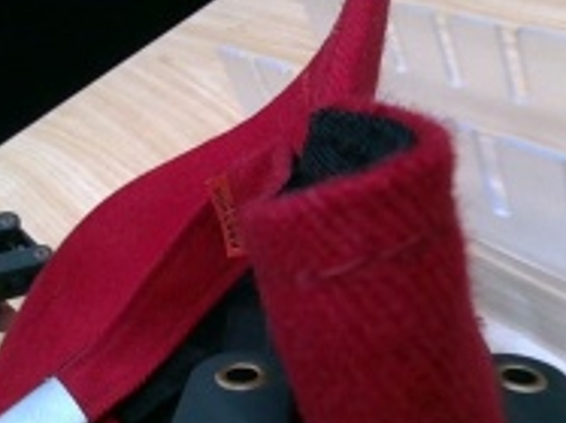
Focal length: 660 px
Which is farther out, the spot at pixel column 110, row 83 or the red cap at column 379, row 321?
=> spot at pixel column 110, row 83
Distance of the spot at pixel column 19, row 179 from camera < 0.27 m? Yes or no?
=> no
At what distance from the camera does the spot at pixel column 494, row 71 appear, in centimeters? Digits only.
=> 31
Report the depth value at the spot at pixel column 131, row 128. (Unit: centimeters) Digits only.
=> 48
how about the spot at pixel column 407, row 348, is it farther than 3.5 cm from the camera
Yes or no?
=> yes
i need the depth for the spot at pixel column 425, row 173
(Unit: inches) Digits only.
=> 2
